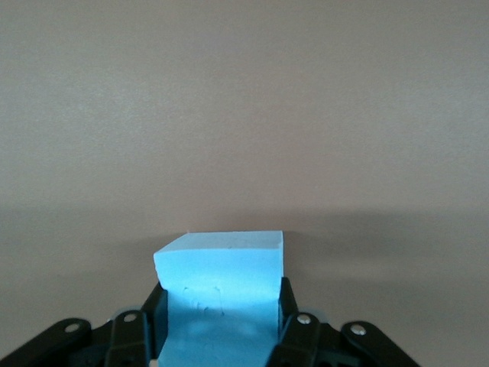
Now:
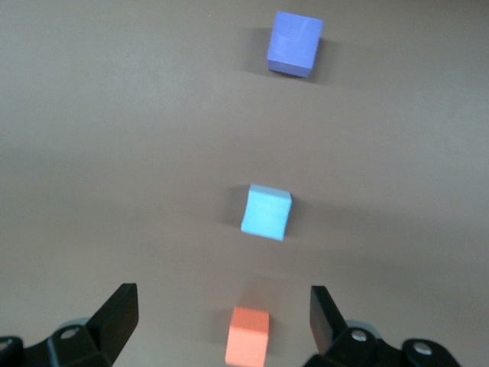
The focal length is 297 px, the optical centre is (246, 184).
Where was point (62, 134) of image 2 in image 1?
out of view
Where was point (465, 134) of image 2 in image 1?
out of view
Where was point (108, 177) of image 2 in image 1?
out of view
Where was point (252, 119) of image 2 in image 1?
[162, 96]
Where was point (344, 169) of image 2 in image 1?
[389, 179]
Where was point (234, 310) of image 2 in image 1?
out of view
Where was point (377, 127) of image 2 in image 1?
[445, 73]
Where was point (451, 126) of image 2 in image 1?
out of view
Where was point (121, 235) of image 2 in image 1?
out of view
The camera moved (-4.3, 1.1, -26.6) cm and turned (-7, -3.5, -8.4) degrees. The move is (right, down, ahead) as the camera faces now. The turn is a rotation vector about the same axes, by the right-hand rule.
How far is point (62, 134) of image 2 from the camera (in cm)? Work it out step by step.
In image 1: out of view, so can't triangulate
Depth ≈ 48.4 cm
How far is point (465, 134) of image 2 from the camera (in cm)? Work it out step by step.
In image 1: out of view, so can't triangulate
Depth ≈ 43.1 cm
